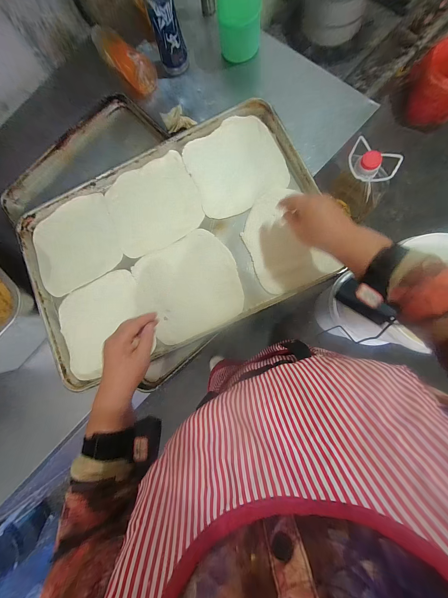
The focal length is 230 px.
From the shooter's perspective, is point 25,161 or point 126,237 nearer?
point 126,237

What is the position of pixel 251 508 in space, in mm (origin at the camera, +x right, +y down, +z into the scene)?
(19, 147, 162)

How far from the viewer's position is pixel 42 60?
0.679 meters

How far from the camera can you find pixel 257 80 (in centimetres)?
59.1

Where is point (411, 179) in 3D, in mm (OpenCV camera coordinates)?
(1021, -651, 1255)

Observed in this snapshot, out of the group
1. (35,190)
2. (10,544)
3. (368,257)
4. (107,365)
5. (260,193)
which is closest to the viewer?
(368,257)

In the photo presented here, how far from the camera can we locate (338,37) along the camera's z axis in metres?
1.026

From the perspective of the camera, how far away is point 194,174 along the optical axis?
491 millimetres

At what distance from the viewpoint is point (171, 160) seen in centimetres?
49.8

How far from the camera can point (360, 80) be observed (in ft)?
3.362

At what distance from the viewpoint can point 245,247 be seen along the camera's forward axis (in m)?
0.462

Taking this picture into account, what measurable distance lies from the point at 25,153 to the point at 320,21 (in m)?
1.307

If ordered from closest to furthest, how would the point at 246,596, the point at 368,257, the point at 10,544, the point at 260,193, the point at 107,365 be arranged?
the point at 246,596 < the point at 368,257 < the point at 107,365 < the point at 260,193 < the point at 10,544

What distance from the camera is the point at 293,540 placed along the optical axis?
0.141 meters

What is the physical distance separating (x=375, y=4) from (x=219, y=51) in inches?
41.54

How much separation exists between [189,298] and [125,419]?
0.773ft

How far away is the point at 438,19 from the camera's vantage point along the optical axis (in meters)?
1.085

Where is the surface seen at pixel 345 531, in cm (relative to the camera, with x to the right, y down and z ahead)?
(7.3, 14.0, 13.8)

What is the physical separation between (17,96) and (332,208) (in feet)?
3.210

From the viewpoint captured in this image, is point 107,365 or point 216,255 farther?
point 216,255

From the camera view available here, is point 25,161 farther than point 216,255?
Yes

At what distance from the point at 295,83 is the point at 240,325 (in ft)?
3.473

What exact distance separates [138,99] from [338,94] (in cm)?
53.3
